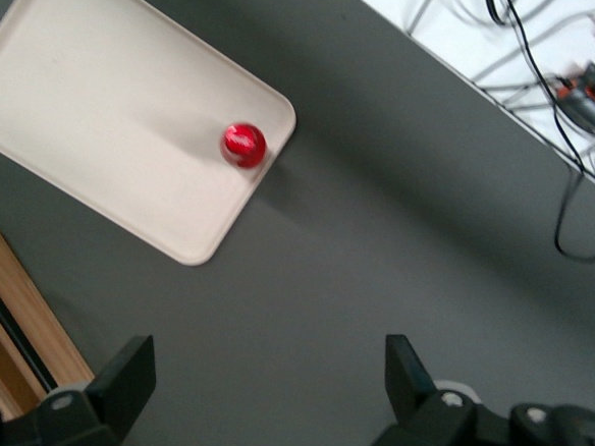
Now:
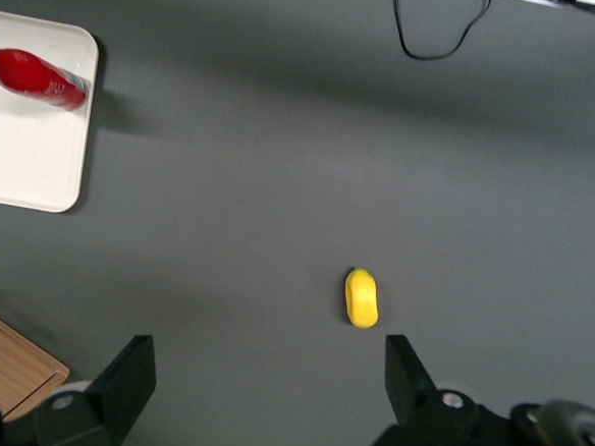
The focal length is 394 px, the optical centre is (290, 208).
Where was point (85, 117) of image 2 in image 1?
[251, 182]
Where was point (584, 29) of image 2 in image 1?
out of view
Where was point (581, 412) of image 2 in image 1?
on the gripper
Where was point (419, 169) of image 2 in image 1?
[522, 349]
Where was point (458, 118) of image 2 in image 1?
[573, 318]
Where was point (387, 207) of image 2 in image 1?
[481, 372]
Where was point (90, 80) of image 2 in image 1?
[272, 150]
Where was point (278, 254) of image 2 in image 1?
[370, 379]
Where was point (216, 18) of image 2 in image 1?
[411, 143]
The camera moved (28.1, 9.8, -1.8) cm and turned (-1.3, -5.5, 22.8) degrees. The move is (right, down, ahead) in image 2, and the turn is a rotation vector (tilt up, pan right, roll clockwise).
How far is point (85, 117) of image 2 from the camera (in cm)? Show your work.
In image 1: (251, 182)
Lens distortion: small
Corrected for the turn = (251, 182) rotated by (1.3, 5.5, -22.8) degrees = (279, 183)
Parallax in x = 279 - 85 = 194 px
Pixels from centre = 279 - 290 = -11 px
Depth = (focal length * move right - pixels from centre * move ahead) / parallax = (394 * 28.1 - (-11) * (-1.8)) / 194 = (11071.4 - 19.8) / 194 = 11051.6 / 194 = 57.0 cm
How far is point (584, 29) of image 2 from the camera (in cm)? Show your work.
In image 1: out of view, so can't triangulate
Depth ≈ 58.7 cm
